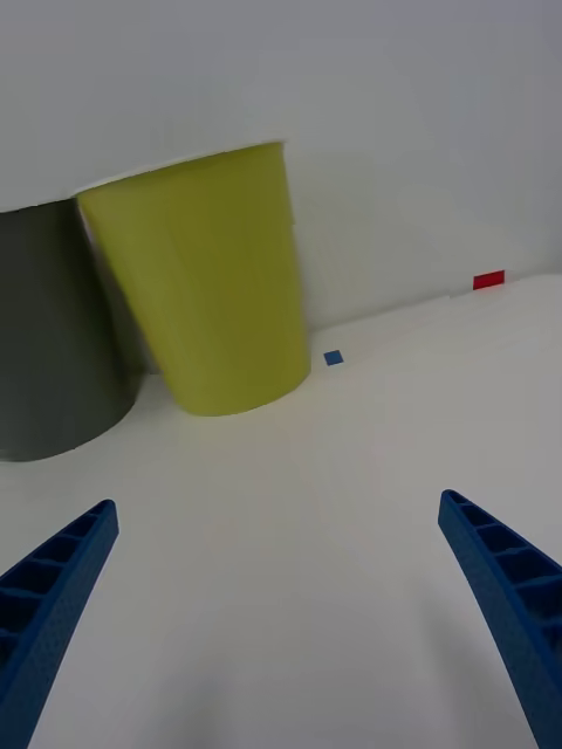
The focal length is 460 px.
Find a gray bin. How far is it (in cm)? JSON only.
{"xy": [63, 368], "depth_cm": 43.7}
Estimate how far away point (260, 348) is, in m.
0.431
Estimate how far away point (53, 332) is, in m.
0.422
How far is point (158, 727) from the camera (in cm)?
20.1
